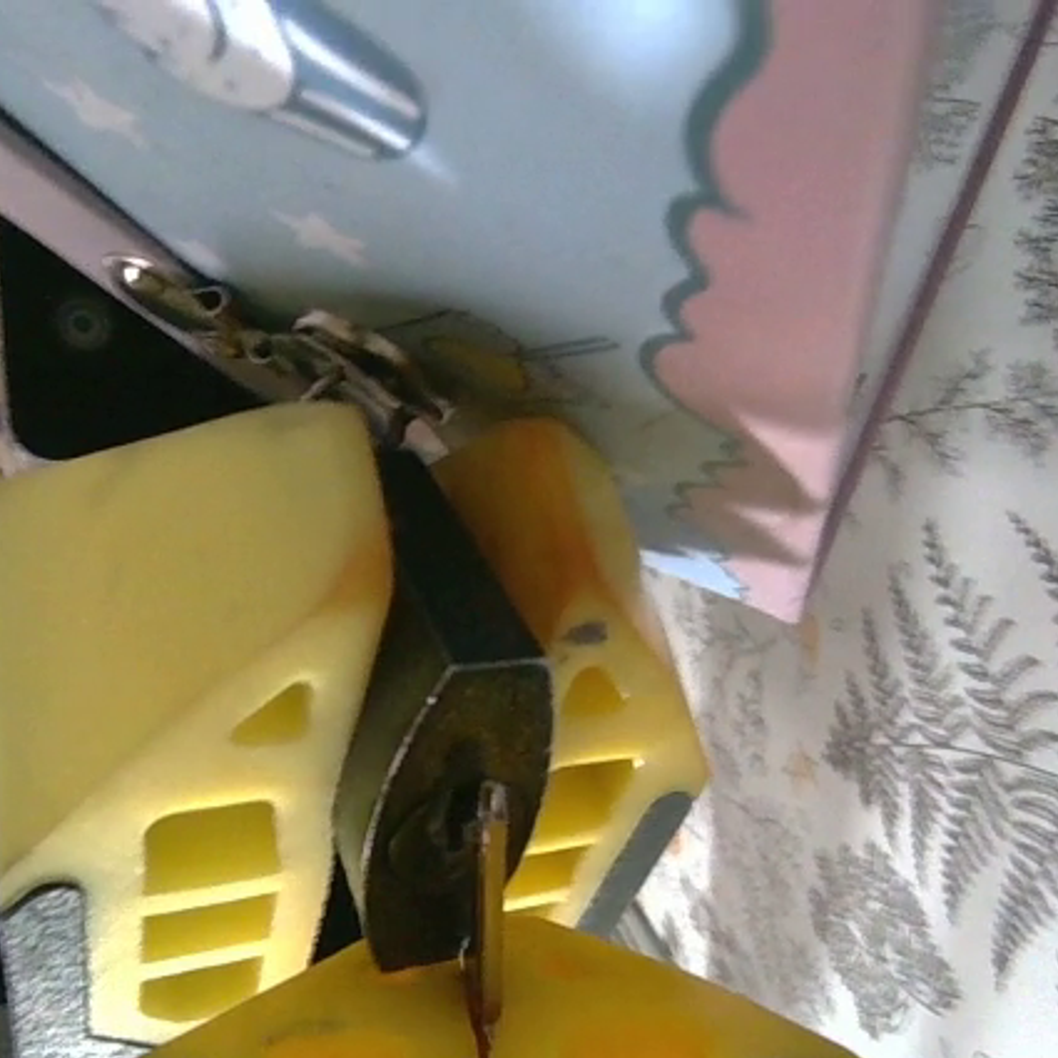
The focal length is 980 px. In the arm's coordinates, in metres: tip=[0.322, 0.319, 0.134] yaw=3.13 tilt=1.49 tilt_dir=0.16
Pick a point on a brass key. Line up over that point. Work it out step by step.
Brass key: pixel (484, 902)
Spot straight below the gripper: right of the picture
Gap right in the picture: about 0.010 m (measured parallel to the ground, though from here the point appears left of the landing spot)
Gap up in the picture: about 0.022 m
Picture right, in the arm's axes = (cos(yaw), sin(yaw)) = (cos(3.13), sin(3.13)) = (-1.000, 0.012)
Picture up, in the arm's axes = (-sin(yaw), cos(yaw)) = (-0.012, -1.000)
Move = gap right * picture right + gap up * picture up = 0.010 * (-1.000, 0.012) + 0.022 * (-0.012, -1.000) = (-0.010, -0.022) m
Target = tip + move = (0.322, 0.319) + (-0.010, -0.022) = (0.312, 0.297) m
Length of the move = sqrt((-0.010)^2 + (-0.022)^2) = 0.024 m
Lined up before moving (within 0.02 m)? 0.024 >= 0.02, so no
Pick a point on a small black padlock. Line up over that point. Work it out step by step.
Small black padlock: pixel (456, 802)
Spot straight below the gripper: right of the picture
Gap right in the picture: about 0.009 m (measured parallel to the ground, though from here the point appears left of the landing spot)
Gap up in the picture: about 0.032 m
Picture right, in the arm's axes = (cos(yaw), sin(yaw)) = (cos(3.13), sin(3.13)) = (-1.000, 0.012)
Picture up, in the arm's axes = (-sin(yaw), cos(yaw)) = (-0.012, -1.000)
Move = gap right * picture right + gap up * picture up = 0.009 * (-1.000, 0.012) + 0.032 * (-0.012, -1.000) = (-0.009, -0.032) m
Target = tip + move = (0.322, 0.319) + (-0.009, -0.032) = (0.313, 0.287) m
Length of the move = sqrt((-0.009)^2 + (-0.032)^2) = 0.033 m
Lined up before moving (within 0.02 m)? 0.033 >= 0.02, so no
